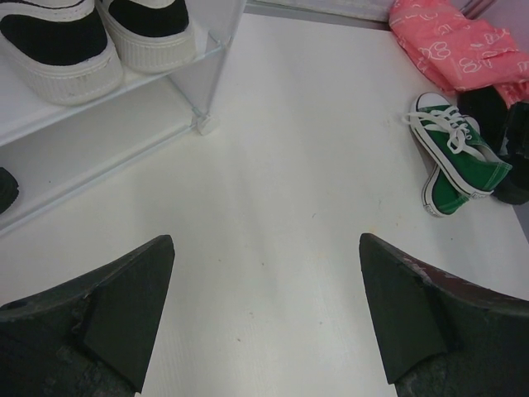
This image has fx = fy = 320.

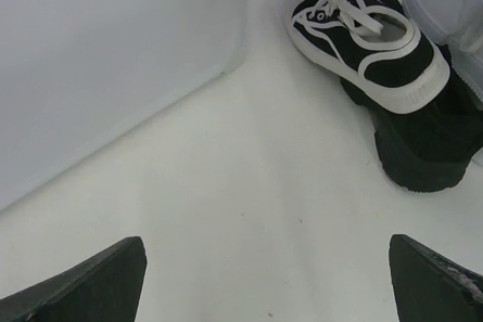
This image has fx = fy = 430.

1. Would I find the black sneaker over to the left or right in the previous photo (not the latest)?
left
